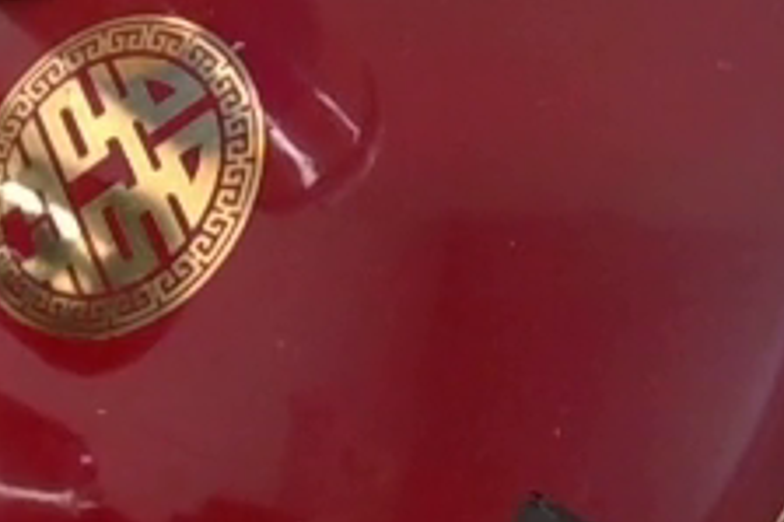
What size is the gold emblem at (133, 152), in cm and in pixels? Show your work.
Physical span ≈ 7.0 cm
Opposite edges: (21, 322), (211, 36)
Span in the image = √((211 − 21)² + (322 − 36)²) = 343 px
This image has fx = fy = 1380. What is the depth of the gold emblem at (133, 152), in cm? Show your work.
Depth = focal length × physical span ÷ span in the image = 1380 × 7.0 ÷ 343 = 28.2 cm
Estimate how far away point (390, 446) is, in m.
0.238
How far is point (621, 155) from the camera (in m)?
0.231
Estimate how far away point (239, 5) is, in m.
0.278
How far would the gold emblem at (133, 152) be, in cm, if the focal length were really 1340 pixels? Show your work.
Depth = focal length × physical span ÷ span in the image = 1340 × 7.0 ÷ 343 = 27.3 cm
